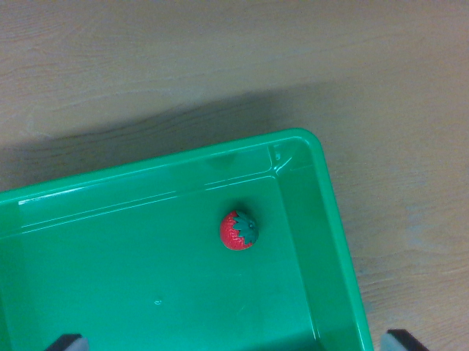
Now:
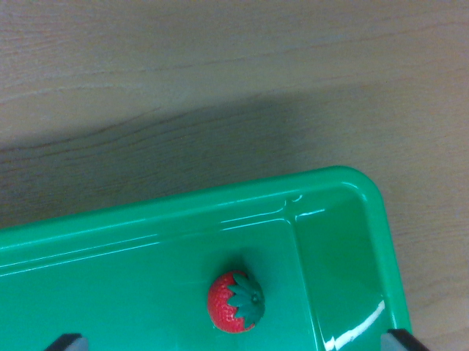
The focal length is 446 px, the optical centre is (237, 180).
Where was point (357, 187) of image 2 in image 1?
[305, 139]
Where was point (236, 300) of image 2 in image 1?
[238, 226]
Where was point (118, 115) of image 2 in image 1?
[155, 110]
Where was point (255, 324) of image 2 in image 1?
[252, 243]
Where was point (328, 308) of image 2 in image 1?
[301, 232]
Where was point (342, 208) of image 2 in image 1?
[300, 156]
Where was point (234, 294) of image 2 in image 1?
[236, 222]
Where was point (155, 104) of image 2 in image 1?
[180, 101]
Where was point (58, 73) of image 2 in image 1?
[115, 83]
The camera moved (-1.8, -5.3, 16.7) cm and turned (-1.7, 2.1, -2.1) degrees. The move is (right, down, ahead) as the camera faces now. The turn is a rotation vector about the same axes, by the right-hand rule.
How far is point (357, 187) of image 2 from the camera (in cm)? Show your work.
Same point in image 1: (305, 139)
Lens distortion: small
With the camera's turn undone = (305, 139) rotated by (1.7, -2.1, 2.1) degrees = (290, 128)
Shift in x = 290 - 357 = -67 px
Pixels from centre = 290 - 237 = 53 px
Depth = (focal length * move right - pixels from centre * move ahead) / shift = (446 * (-1.8) - 53 * 16.7) / (-67) = (-802.8 - 885.1) / (-67) = -1687.9 / (-67) = 25.2 cm
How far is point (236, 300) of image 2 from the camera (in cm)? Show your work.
Same point in image 1: (238, 226)
Lens distortion: small
With the camera's turn undone = (238, 226) rotated by (1.7, -2.1, 2.1) degrees = (220, 212)
Shift in y = 212 - 300 = -88 px
Pixels from centre = 212 - 180 = 32 px
Depth = (focal length * move down - pixels from centre * move ahead) / shift = (446 * (-5.3) - 32 * 16.7) / (-88) = (-2363.8 - 534.4) / (-88) = -2898.2 / (-88) = 32.9 cm
